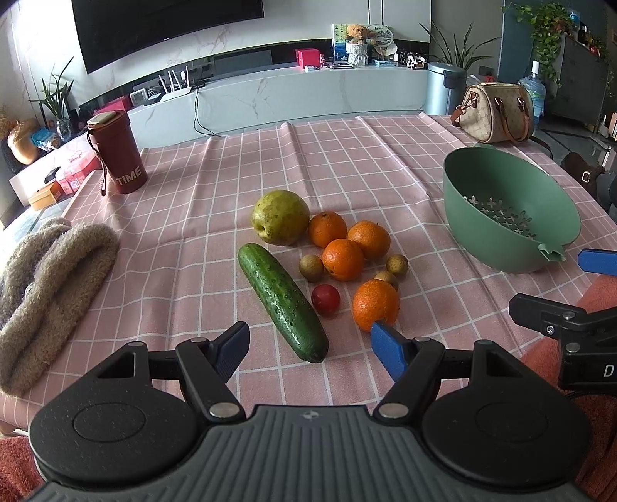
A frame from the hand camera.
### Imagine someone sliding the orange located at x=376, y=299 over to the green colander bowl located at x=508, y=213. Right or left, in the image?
right

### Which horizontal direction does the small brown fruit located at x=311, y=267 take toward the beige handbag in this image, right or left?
right

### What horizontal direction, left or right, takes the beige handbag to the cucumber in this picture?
left

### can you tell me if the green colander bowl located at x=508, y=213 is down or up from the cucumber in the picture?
up

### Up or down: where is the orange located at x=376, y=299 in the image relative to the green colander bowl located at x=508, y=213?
down

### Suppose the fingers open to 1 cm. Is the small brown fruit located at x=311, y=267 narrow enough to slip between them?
no

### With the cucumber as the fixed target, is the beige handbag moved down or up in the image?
down

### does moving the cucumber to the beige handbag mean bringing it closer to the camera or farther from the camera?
farther

